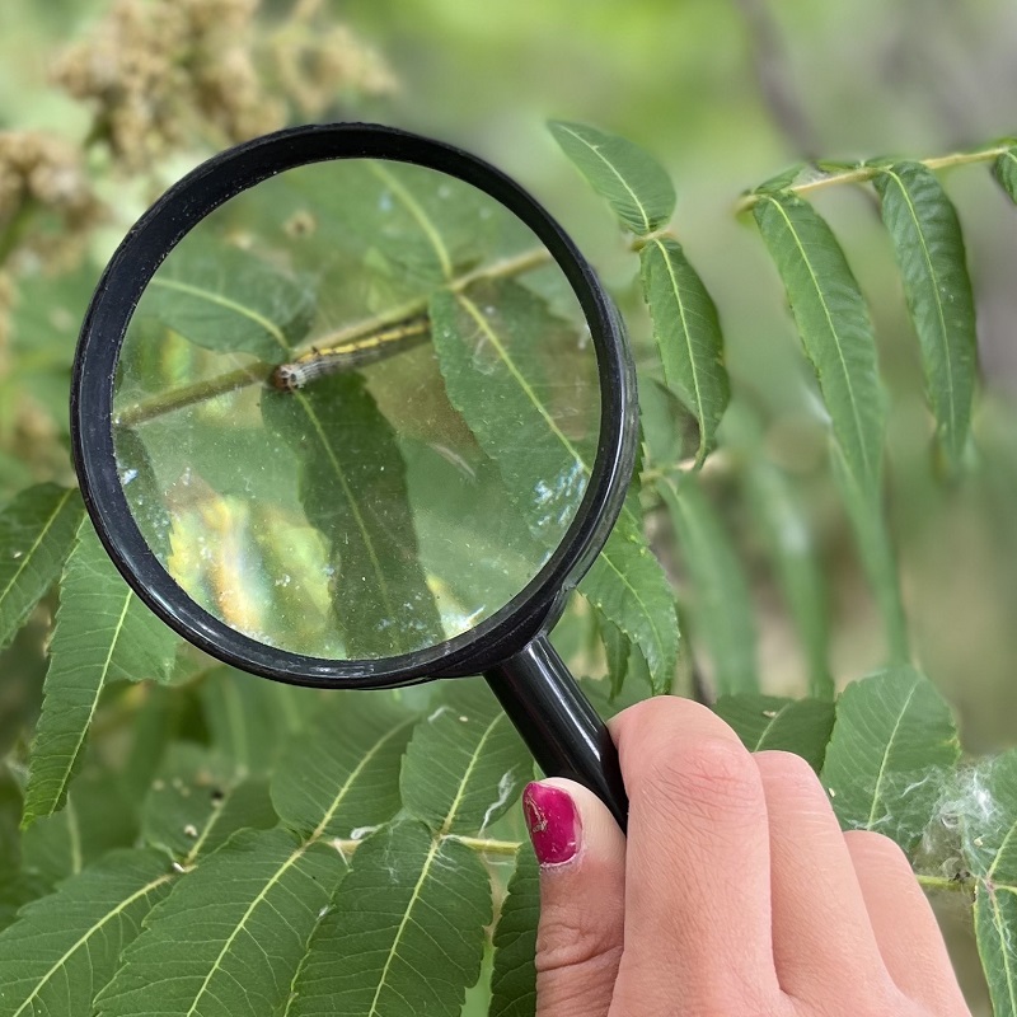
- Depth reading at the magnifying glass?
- about 0.228 metres
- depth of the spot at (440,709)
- about 0.232 metres
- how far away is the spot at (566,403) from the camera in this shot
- about 0.215 metres
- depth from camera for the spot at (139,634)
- about 0.218 metres
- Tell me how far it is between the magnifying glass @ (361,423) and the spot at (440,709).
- about 0.046 metres
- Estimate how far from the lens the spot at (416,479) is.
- about 0.218 metres
